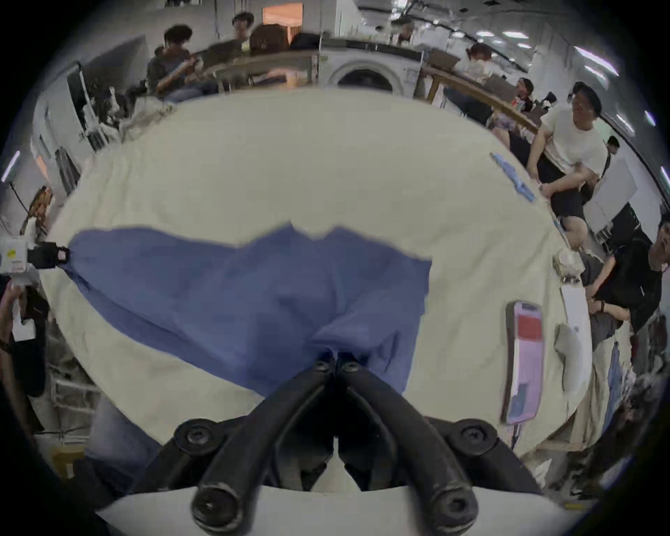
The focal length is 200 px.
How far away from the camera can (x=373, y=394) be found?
0.220ft

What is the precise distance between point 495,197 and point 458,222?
6.80 inches

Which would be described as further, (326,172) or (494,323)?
(326,172)

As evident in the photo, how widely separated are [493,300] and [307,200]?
0.902 ft

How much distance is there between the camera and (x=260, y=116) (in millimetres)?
394

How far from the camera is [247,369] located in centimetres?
13.8

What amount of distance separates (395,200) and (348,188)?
2.68 inches

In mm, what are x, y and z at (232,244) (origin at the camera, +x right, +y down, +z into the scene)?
(-118, -27, 209)

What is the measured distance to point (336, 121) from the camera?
379 millimetres

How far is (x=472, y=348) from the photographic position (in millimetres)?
172

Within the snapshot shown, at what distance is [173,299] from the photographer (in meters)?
0.148

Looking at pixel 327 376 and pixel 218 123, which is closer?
pixel 327 376

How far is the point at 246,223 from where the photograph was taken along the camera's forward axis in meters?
0.225

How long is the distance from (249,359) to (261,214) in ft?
0.555

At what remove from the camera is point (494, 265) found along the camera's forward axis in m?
0.223

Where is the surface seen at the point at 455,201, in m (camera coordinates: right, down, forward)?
(0.196, -0.109, 0.272)

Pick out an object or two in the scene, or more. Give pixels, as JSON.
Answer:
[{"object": "phone", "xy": [523, 362]}]

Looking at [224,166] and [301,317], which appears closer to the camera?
[301,317]
